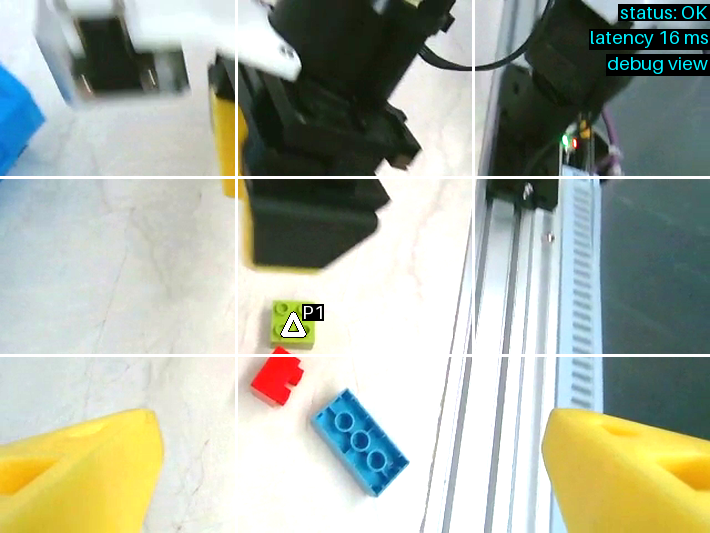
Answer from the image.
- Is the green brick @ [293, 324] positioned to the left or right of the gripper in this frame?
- Left
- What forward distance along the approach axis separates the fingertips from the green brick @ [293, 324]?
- 0.20 m
